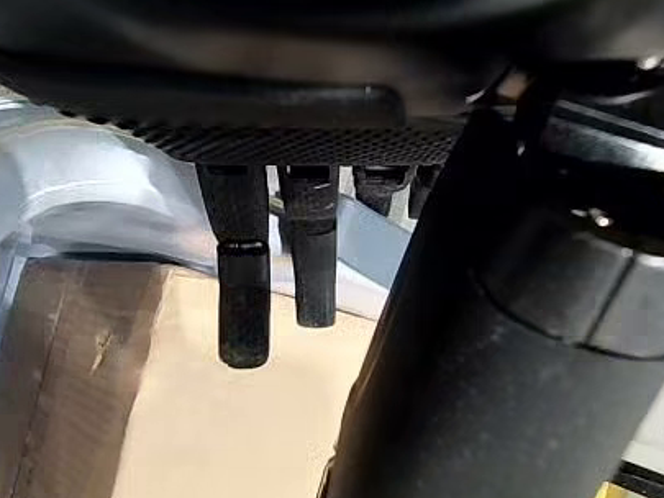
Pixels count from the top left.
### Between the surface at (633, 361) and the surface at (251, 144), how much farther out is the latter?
About 3.0 cm

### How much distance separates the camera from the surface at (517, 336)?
About 6.0 cm

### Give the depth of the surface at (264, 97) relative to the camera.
About 6.2 cm

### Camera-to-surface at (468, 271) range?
About 6.1 cm

